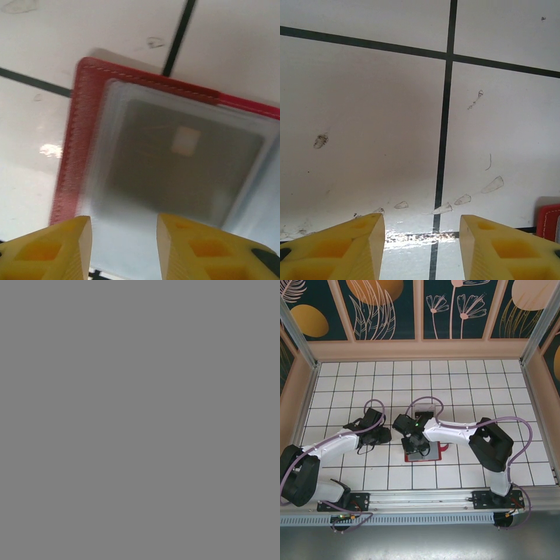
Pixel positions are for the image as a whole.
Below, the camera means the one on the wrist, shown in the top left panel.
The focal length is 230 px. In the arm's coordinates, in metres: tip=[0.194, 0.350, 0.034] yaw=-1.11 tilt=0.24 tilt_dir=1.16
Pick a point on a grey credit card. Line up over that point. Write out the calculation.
Grey credit card: at (183, 157)
Spot straight below the gripper: (128, 207)
Error right in the image: about 0.024 m
Error up in the image: about 0.025 m
Image right, in the arm's axes = (cos(yaw), sin(yaw)) = (cos(-1.11), sin(-1.11)) = (0.445, -0.896)
Image up, in the arm's axes = (-sin(yaw), cos(yaw)) = (0.896, 0.445)
Move = error right * image right + error up * image up = 0.024 * (0.445, -0.896) + 0.025 * (0.896, 0.445) = (0.033, -0.010) m
New position = tip + move = (0.194, 0.350) + (0.033, -0.010) = (0.227, 0.340) m
Length of the move = sqrt(0.033^2 + (-0.010)^2) = 0.034 m
Lined up before moving (within 0.02 m)? 0.034 >= 0.02, so no
